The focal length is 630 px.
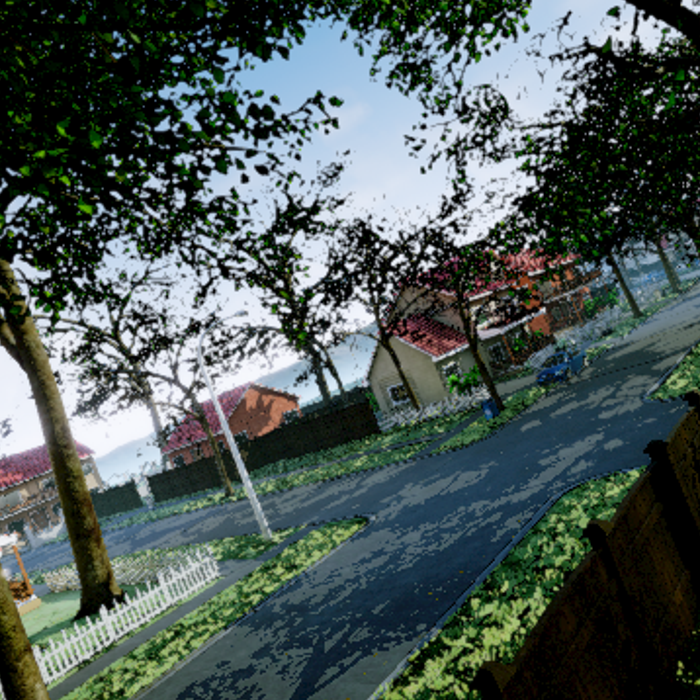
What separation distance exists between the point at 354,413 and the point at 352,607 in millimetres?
27741

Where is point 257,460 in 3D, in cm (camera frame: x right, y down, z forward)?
(-716, 857, 4869)

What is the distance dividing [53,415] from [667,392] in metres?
22.6

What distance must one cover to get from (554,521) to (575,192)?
7.47 meters

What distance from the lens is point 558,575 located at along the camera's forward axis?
11643 millimetres

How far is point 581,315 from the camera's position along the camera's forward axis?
5959 cm

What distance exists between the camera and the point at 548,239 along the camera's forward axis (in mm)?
13340

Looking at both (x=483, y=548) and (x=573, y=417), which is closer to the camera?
(x=483, y=548)

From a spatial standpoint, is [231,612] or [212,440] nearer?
[231,612]

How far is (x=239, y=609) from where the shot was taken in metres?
17.6

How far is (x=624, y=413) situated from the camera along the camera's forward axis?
72.9 feet

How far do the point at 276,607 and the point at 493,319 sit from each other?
34646 mm

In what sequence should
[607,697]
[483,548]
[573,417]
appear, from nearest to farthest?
[607,697] → [483,548] → [573,417]

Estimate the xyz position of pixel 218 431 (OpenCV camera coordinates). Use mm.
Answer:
(-11892, 7342, 56808)

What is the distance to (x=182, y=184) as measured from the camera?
5.29m

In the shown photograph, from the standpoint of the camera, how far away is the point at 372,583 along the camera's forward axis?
609 inches

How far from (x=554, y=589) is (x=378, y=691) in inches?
140

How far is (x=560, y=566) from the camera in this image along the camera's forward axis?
1182 cm

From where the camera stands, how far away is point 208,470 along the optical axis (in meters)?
48.9

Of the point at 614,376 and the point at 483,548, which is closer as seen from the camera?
the point at 483,548

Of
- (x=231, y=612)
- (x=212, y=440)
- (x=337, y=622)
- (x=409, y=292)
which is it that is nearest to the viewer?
(x=337, y=622)

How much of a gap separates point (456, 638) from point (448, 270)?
24.1 metres

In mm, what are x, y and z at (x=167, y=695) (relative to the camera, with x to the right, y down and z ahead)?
(-3970, 7519, 13757)
